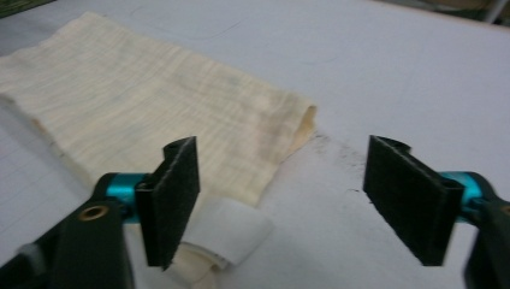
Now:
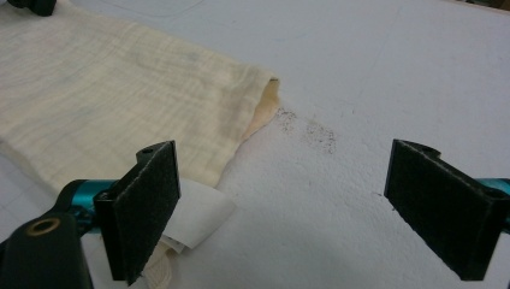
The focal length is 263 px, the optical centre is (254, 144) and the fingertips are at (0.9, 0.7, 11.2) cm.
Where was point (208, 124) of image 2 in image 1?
[248, 146]
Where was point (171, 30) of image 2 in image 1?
[208, 52]
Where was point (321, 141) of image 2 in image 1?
[354, 165]
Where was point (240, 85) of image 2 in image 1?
[279, 110]
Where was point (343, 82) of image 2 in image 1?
[374, 107]
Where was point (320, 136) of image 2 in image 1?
[353, 160]
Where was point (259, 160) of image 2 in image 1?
[295, 182]
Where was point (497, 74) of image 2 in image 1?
out of view
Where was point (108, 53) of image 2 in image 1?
[154, 74]
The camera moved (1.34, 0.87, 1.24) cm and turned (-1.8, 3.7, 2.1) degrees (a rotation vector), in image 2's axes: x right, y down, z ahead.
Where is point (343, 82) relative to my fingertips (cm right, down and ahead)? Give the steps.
In image 1: (374, 107)
Lens distortion: small
With the camera's turn undone = (374, 107) rotated by (1.8, -3.7, -2.1) degrees = (353, 96)
Shift in y = 96 - 82 = 14 px
Pixels from centre = 96 - 144 = -48 px
Depth = (focal length × move down - pixels from centre × move ahead) / shift = (263 × 0.87 - (-48) × 1.24) / 14 = (228.81 - (-59.52)) / 14 = 288.33 / 14 = 20.6 cm
Right of the camera = (x - centre x) × depth / focal length = (343 - 254) × 20.6 / 263 = 7.0 cm
Down from the camera = (y - centre y) × depth / focal length = (82 - 144) × 20.6 / 263 = -4.9 cm
From the fingertips = (right, down, depth) - fingertips = (7.0, -4.9, 20.6) - (0.9, 0.7, 11.2) = (6.1, -5.6, 9.4) cm
If I closed now, would that point be between the fingertips? no
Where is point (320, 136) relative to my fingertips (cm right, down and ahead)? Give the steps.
In image 1: (353, 160)
Lens distortion: small
With the camera's turn undone = (353, 160) rotated by (1.8, -3.7, -2.1) degrees = (334, 148)
Shift in x = 334 - 320 = 14 px
Pixels from centre = 334 - 254 = 80 px
Depth = (focal length × move right - pixels from centre × move ahead) / shift = (263 × 1.34 - 80 × 1.24) / 14 = (352.42 - 99.2) / 14 = 253.22 / 14 = 18.1 cm
Right of the camera = (x - centre x) × depth / focal length = (320 - 254) × 18.1 / 263 = 4.5 cm
Down from the camera = (y - centre y) × depth / focal length = (136 - 144) × 18.1 / 263 = -0.6 cm
From the fingertips = (right, down, depth) - fingertips = (4.5, -0.6, 18.1) - (0.9, 0.7, 11.2) = (3.6, -1.3, 6.9) cm
If I closed now, would that point be between the fingertips? no
